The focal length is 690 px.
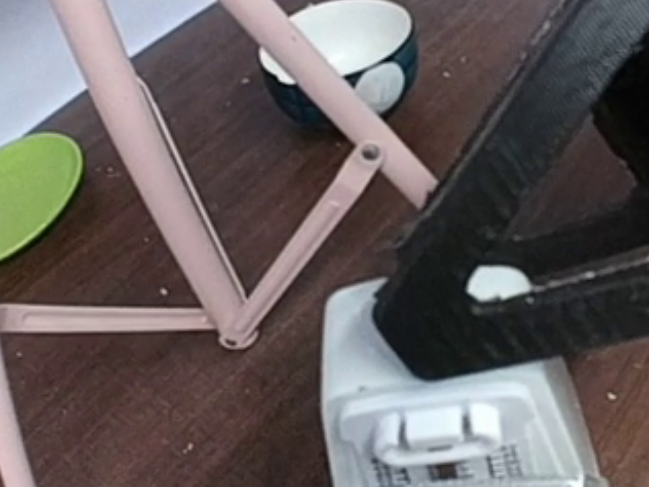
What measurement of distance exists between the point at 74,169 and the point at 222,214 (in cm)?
14.4

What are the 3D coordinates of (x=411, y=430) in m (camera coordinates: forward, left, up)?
(0.102, -0.012, -0.028)

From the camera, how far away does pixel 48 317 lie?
0.878ft

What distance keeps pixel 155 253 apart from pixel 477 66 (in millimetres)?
278

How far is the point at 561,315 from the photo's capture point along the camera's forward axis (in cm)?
9.7

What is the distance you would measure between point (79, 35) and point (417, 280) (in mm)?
177

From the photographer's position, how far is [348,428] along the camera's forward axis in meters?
0.107

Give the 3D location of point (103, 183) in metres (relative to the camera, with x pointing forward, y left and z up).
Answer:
(0.523, 0.173, 0.043)

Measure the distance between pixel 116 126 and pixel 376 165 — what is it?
10.0cm

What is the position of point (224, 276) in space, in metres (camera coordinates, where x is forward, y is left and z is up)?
(0.324, 0.047, -0.016)

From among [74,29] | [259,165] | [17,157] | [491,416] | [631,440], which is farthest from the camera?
[17,157]

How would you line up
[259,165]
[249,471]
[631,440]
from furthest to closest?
1. [259,165]
2. [249,471]
3. [631,440]

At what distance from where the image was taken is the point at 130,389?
38.1 centimetres

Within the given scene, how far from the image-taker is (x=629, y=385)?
1.000 feet

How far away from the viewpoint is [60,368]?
1.325 feet

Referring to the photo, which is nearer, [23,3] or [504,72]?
[504,72]

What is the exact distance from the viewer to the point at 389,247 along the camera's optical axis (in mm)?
398

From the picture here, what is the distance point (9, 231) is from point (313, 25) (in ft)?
0.925

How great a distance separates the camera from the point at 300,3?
66.1cm

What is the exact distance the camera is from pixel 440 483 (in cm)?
9.1

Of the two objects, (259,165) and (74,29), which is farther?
(259,165)

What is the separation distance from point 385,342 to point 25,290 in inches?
16.11

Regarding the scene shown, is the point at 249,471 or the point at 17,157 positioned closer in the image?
the point at 249,471
